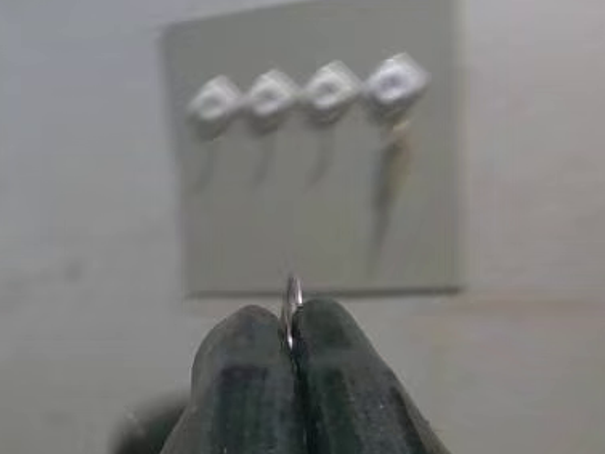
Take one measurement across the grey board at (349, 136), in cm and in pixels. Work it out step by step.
Actual size ≈ 29.3 cm
Edge pixels: (173, 142), (459, 133)
Size in pixels = √((459 − 173)² + (142 − 133)²) = 286 px
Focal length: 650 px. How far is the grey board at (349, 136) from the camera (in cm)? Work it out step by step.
Depth = focal length × actual size ÷ size in pixels = 650 × 29.3 ÷ 286 = 66.6 cm
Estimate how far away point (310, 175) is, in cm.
66.3
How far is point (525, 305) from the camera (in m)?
0.630
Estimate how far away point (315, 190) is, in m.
0.665
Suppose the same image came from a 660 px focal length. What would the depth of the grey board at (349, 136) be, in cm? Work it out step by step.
Depth = focal length × actual size ÷ size in pixels = 660 × 29.3 ÷ 286 = 67.6 cm
